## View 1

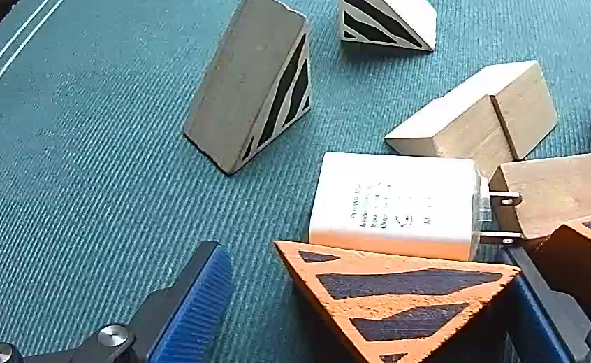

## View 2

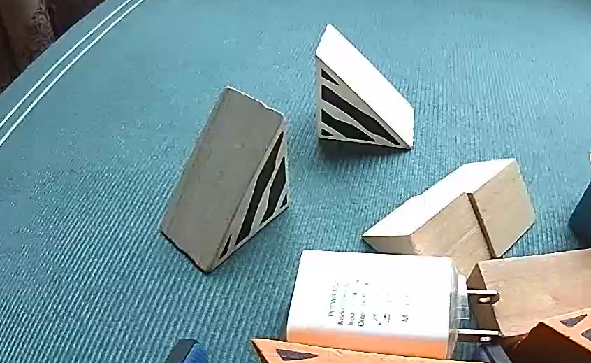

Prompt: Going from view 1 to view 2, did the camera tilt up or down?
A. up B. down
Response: A.

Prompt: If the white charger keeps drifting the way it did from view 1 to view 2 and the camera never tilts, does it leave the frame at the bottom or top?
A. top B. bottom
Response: B.

